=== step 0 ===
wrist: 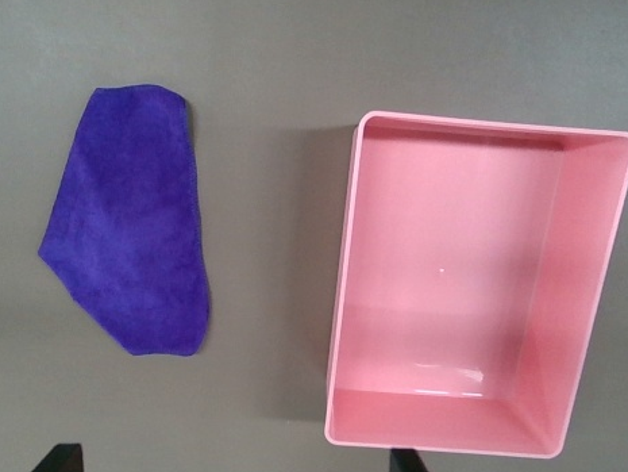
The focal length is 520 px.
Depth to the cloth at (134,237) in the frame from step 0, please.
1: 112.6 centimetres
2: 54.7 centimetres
2

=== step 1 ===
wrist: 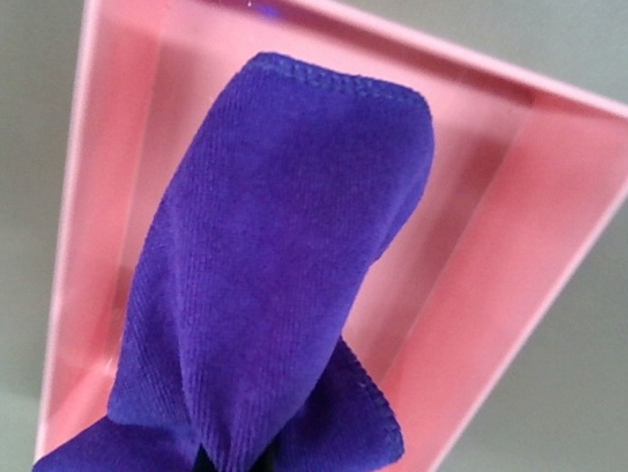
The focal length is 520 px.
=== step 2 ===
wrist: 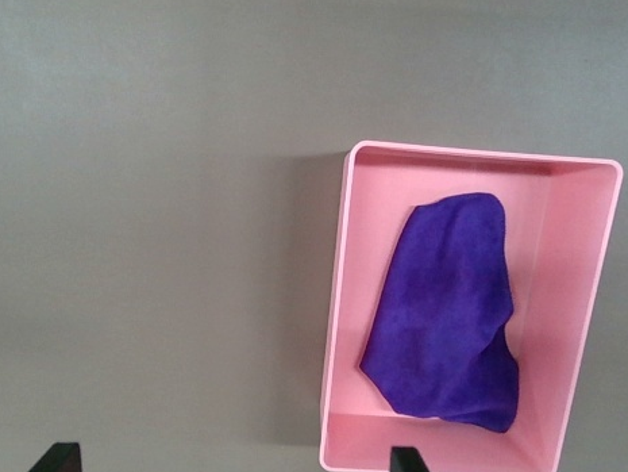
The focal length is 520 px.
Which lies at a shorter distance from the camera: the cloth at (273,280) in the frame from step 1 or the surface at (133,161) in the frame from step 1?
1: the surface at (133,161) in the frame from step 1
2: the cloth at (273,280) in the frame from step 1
2

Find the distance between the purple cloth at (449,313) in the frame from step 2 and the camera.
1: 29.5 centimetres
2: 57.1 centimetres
2

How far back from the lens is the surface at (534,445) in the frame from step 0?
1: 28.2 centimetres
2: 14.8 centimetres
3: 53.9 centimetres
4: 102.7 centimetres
3

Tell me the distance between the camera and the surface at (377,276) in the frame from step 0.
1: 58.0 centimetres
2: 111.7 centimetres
1

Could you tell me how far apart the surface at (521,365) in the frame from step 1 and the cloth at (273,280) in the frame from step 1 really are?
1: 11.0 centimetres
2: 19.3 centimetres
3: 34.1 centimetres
3

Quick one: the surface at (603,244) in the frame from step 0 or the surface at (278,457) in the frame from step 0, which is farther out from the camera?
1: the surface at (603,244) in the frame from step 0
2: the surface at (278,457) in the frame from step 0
2

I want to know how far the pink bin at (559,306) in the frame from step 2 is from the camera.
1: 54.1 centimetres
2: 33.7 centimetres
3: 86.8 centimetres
1

